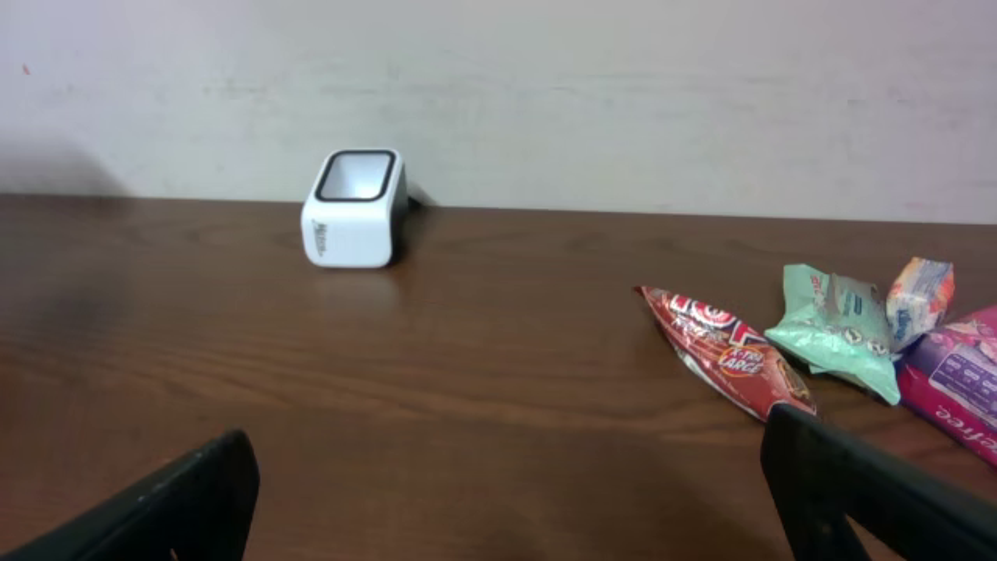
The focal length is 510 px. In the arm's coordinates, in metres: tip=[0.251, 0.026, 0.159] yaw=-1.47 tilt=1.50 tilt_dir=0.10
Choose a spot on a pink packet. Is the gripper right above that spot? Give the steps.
Pink packet: pixel (946, 371)
Spot straight below the gripper: below the picture
Error right in the picture: about 0.267 m
Error up in the picture: about 0.170 m
Picture right, in the arm's axes = (cos(yaw), sin(yaw)) = (cos(-1.47), sin(-1.47)) = (0.101, -0.995)
Picture up, in the arm's axes = (-sin(yaw), cos(yaw)) = (0.995, 0.101)
Move = error right * picture right + error up * picture up = 0.267 * (0.101, -0.995) + 0.170 * (0.995, 0.101) = (0.196, -0.248) m
Goal = tip + move = (0.251, 0.026) + (0.196, -0.248) = (0.447, -0.222) m
Length of the move = sqrt(0.196^2 + (-0.248)^2) = 0.316 m
Lined up (within 0.02 m)? 0.316 >= 0.02, so no
